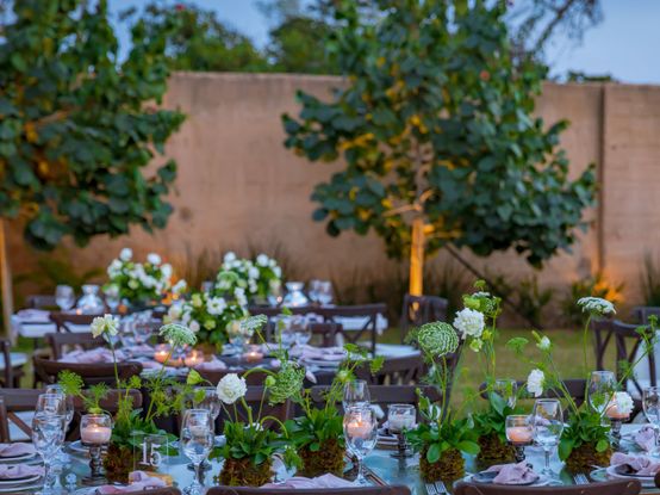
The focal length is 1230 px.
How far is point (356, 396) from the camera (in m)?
3.492
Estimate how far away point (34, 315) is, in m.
8.016
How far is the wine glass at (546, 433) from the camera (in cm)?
336.9
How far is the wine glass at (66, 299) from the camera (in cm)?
802.3
